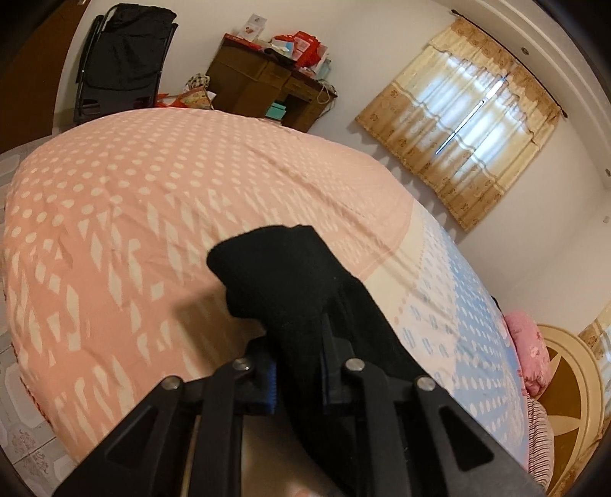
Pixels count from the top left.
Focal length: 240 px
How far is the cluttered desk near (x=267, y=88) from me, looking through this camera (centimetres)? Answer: 132.0 cm.
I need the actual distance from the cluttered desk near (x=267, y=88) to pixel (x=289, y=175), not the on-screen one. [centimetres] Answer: 152.1 cm.
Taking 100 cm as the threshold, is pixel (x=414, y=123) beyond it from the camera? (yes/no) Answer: Yes.
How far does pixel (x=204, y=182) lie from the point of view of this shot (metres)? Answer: 0.188 m.
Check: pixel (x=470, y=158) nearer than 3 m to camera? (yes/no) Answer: Yes.
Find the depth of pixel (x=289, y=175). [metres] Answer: 0.302 m.
